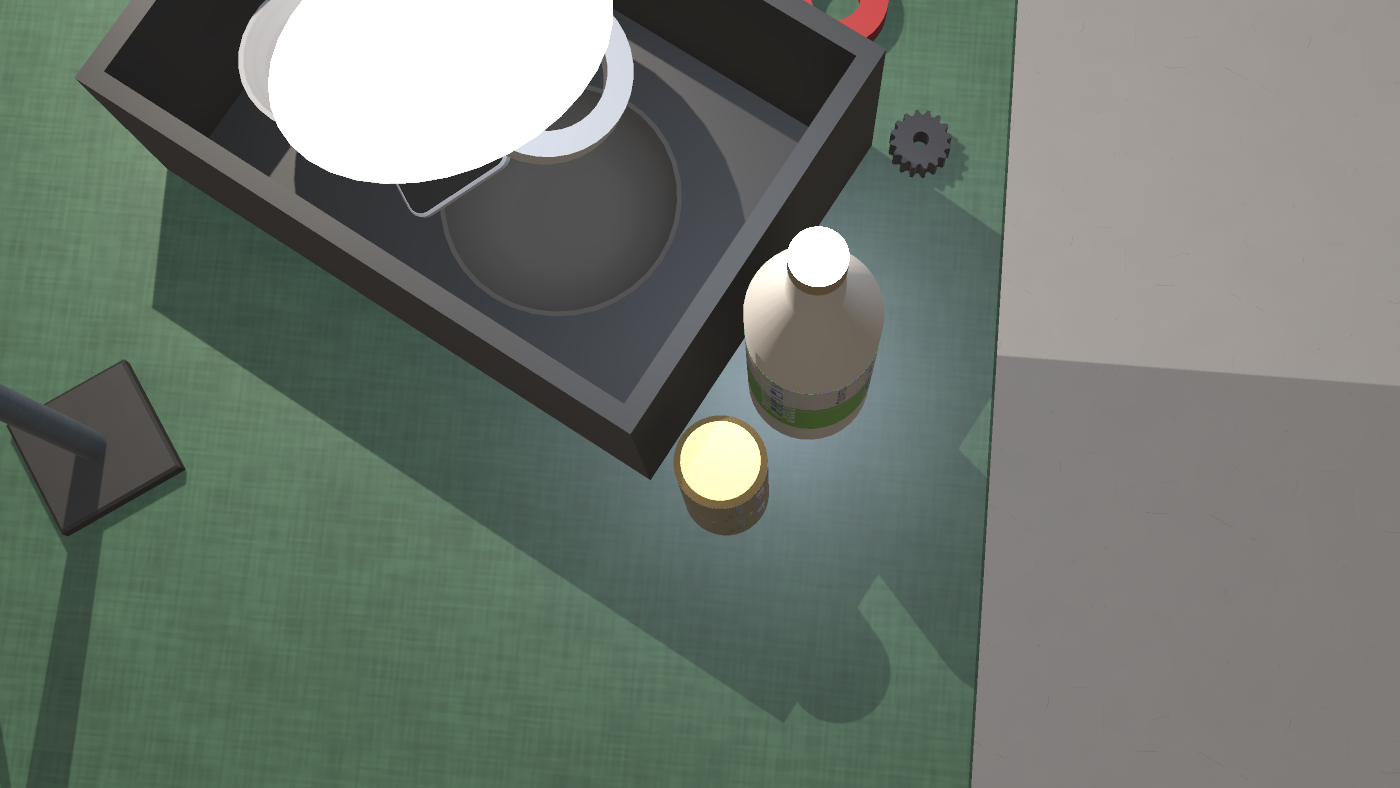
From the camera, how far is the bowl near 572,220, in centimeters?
124 cm
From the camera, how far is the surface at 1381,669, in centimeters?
206 cm
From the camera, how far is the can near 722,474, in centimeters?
108 cm
